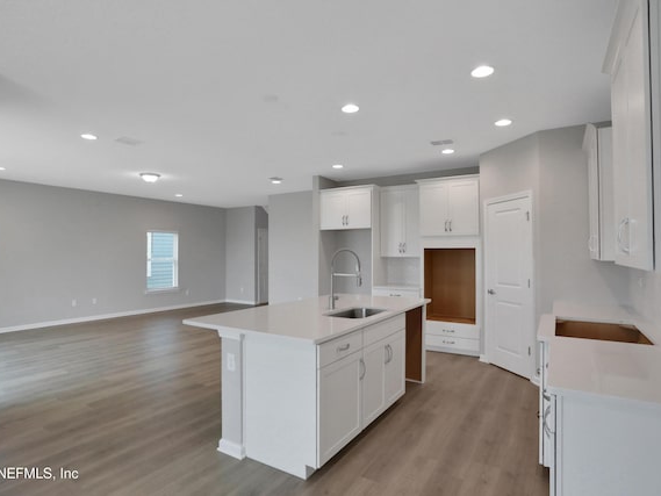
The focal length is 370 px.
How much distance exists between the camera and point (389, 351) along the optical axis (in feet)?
10.2

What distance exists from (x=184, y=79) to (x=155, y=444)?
2651 mm

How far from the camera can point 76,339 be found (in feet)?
19.1

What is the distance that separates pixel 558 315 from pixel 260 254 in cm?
805

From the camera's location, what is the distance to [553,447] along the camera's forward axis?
141 centimetres

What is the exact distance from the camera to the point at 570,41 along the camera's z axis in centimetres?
229

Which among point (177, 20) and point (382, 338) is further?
point (382, 338)

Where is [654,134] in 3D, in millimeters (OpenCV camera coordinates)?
(1044, -367, 1229)

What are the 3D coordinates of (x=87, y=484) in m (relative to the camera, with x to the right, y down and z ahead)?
(-1.44, 1.40, 2.17)

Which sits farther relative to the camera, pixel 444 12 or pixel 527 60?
pixel 527 60

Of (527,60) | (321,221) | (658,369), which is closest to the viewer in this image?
(658,369)

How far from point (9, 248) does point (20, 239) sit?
0.69 feet

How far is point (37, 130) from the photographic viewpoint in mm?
3790

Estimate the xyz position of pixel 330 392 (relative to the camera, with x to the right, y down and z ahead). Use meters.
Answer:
(0.00, 0.89, 2.31)

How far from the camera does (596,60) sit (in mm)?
2540

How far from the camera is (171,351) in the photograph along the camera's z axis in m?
5.13

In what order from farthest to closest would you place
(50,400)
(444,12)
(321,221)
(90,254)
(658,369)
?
(90,254) → (321,221) → (50,400) → (444,12) → (658,369)

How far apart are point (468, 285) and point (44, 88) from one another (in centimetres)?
525

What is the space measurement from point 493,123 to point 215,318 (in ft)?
10.4

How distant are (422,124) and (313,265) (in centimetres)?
428

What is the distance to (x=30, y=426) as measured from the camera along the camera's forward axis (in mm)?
2894

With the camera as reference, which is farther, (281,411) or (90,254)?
(90,254)

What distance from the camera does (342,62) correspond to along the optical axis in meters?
2.50
